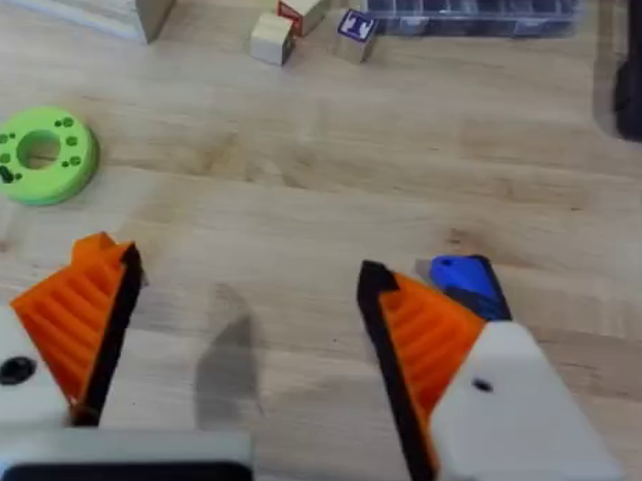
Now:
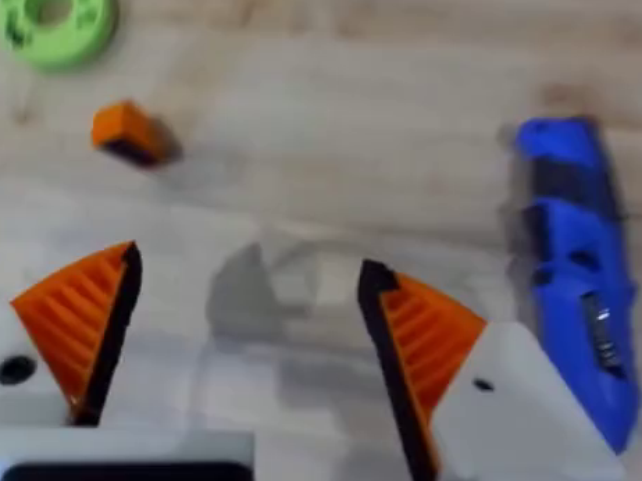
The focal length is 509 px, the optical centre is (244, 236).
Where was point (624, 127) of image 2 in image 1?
[512, 265]
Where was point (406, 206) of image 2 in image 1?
[344, 328]
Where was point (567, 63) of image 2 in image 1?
[463, 213]
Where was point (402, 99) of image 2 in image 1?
[336, 238]
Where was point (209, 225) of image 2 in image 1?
[169, 345]
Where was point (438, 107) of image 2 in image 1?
[365, 245]
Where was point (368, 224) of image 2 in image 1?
[312, 344]
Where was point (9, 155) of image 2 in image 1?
out of view
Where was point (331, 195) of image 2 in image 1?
[279, 318]
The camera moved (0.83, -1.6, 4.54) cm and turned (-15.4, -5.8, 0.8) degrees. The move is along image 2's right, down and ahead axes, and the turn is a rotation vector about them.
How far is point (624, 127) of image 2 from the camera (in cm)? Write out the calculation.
Match in image 1: (512, 265)
Lens distortion: small
With the camera's turn undone = (512, 265) rotated by (15.4, 5.8, -0.8) degrees = (589, 119)
Parallax in x = 589 - 624 = -35 px
Pixels from centre = 589 - 244 = 345 px
Depth = (focal length * move right - pixels from centre * move ahead) / parallax = (509 * 0.83 - 345 * 4.54) / (-35) = (422.47 - 1566.3) / (-35) = -1143.83 / (-35) = 32.7 cm
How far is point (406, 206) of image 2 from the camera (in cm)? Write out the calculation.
Match in image 1: (344, 328)
Lens distortion: small
With the camera's turn undone = (344, 328) rotated by (15.4, 5.8, -0.8) degrees = (398, 189)
Parallax in y = 189 - 206 = -17 px
Pixels from centre = 189 - 236 = -47 px
Depth = (focal length * move down - pixels from centre * move ahead) / parallax = (509 * (-1.6) - (-47) * 4.54) / (-17) = (-814.4 - (-213.38)) / (-17) = -601.02 / (-17) = 35.4 cm
